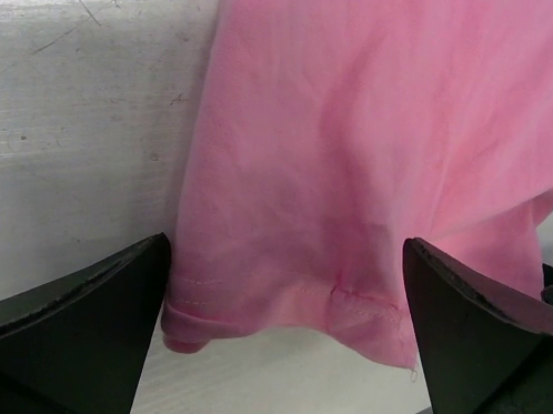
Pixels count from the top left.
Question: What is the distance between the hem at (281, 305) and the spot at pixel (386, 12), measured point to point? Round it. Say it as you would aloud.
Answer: Twelve centimetres.

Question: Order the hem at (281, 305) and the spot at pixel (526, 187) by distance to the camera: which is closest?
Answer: The hem at (281, 305).

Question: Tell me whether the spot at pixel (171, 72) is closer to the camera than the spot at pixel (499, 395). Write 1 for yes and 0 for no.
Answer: 0

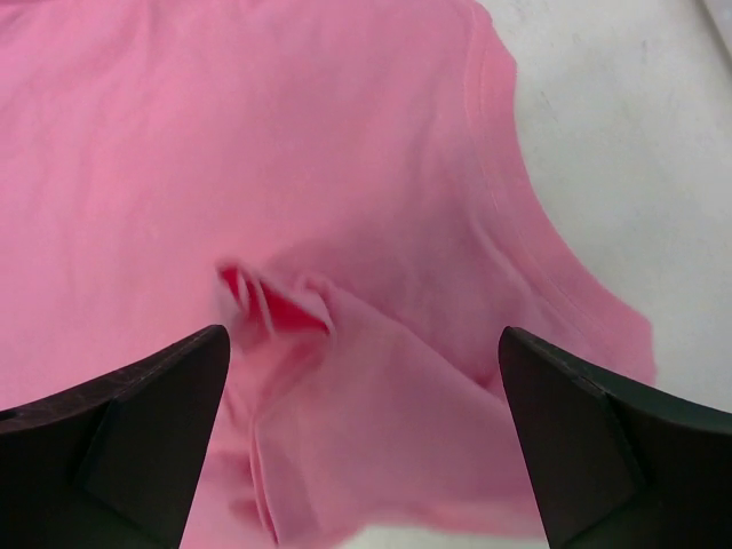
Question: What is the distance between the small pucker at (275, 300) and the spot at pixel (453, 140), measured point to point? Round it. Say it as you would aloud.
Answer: Twelve centimetres.

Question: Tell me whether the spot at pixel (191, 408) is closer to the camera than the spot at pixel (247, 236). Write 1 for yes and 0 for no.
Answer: 1

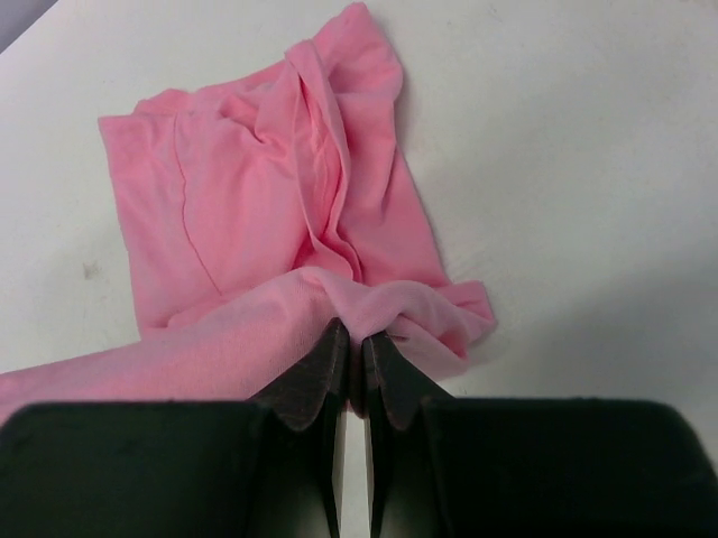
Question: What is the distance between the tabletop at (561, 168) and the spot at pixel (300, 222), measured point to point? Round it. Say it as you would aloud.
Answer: Sixteen centimetres.

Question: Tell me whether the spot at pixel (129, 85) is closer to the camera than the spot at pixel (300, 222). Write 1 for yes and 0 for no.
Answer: 0

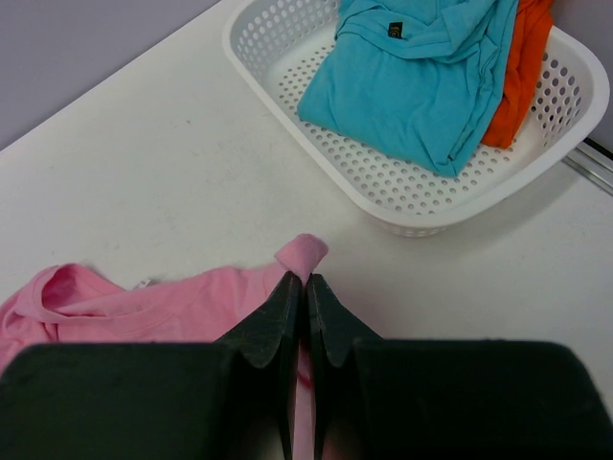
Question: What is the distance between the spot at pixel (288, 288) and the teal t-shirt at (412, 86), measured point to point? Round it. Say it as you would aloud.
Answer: Thirty-four centimetres.

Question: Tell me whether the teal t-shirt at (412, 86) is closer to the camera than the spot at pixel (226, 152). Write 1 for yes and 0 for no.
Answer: 1

